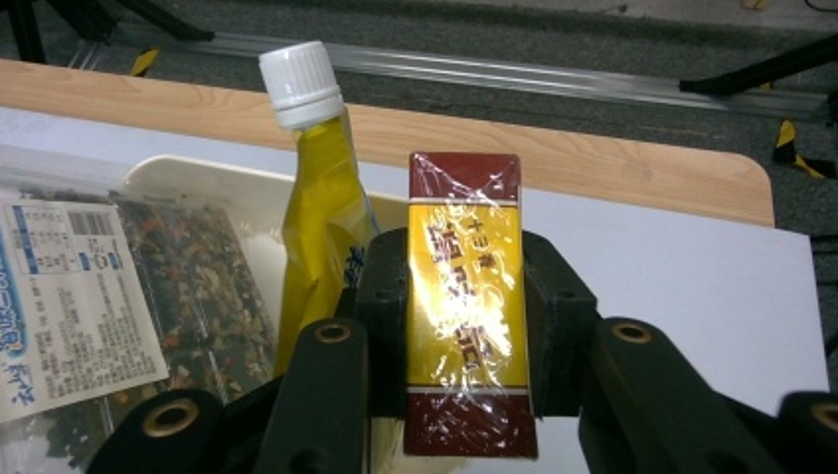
Compare the depth of the white cap and the yellow-and-maroon packet; which is closer to the camera?
Answer:
the yellow-and-maroon packet
The white cap: how wide in cm?
Answer:
about 1.9 cm
